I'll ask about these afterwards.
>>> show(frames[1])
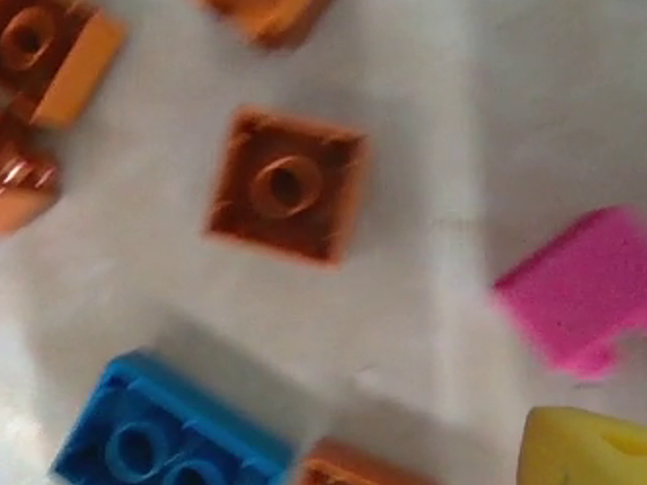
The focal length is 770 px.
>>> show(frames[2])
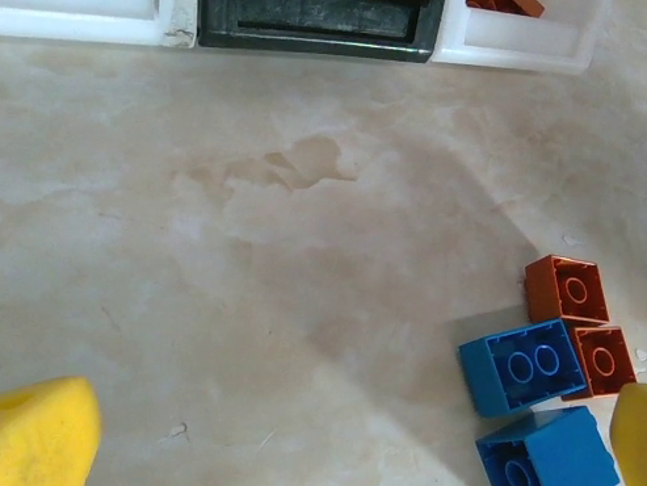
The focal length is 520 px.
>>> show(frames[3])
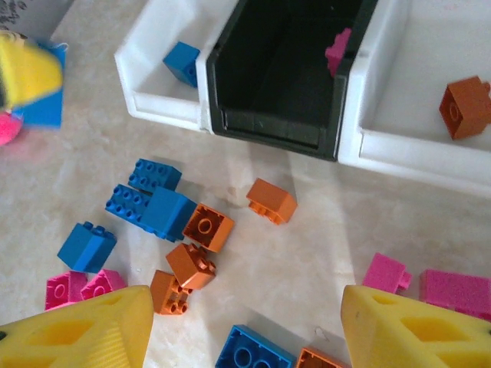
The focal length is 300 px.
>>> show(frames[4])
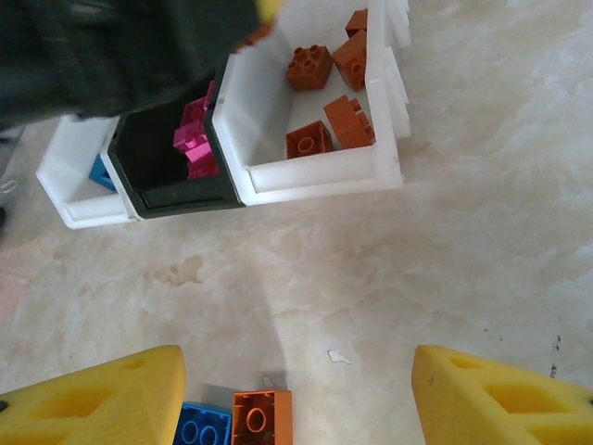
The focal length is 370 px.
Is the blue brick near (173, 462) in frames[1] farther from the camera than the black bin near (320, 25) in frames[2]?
No

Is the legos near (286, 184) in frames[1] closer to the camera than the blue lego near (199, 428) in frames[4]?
Yes

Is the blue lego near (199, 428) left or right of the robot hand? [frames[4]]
Left

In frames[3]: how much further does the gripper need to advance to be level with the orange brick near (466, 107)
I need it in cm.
About 13.9 cm

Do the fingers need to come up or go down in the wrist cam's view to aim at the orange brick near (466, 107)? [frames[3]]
Up

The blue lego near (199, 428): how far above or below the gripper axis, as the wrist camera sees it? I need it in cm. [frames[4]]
Down: 14.6 cm

